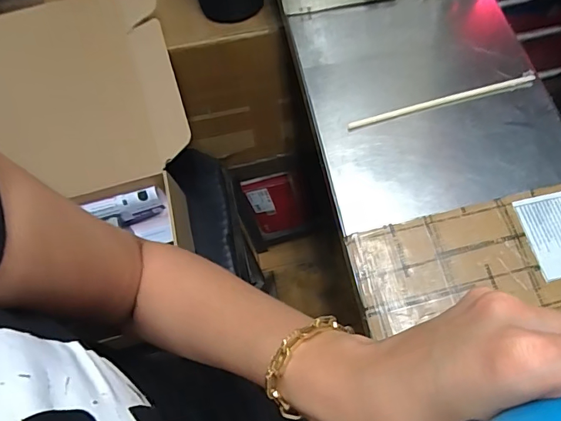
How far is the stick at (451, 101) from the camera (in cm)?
43.6
